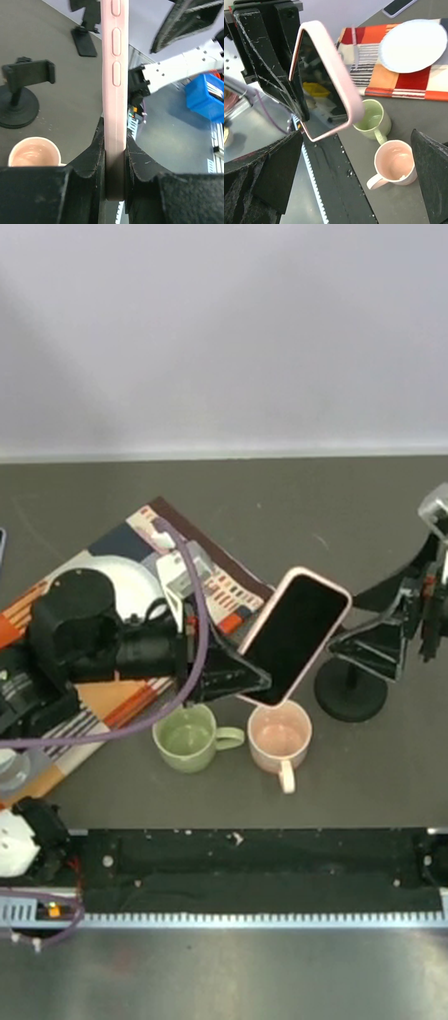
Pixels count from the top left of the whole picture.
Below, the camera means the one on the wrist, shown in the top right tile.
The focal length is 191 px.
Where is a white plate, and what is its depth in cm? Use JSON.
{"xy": [414, 45], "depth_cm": 60.5}
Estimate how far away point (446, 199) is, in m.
0.088
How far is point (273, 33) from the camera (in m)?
0.205
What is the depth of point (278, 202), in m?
0.104
